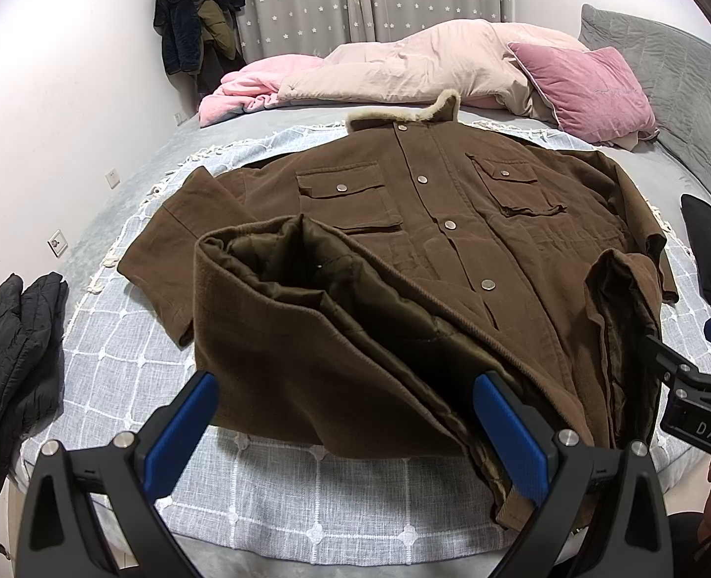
**Locate the checked blanket with one point. Not visible? Then just say 'missing'.**
(x=277, y=515)

**How far away from the viewer does the jacket at (x=421, y=235) sit? Not visible? Then just say 'missing'.**
32.4 centimeters

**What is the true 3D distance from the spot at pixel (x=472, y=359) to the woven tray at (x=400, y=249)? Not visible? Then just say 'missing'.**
missing

**Where along the depth axis is the spot at pixel (x=494, y=250), counting from the camera?**
30.4 centimeters

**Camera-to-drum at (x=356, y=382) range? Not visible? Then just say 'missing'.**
missing

**Report the depth value at the spot at pixel (x=377, y=485).**
17.8 centimeters

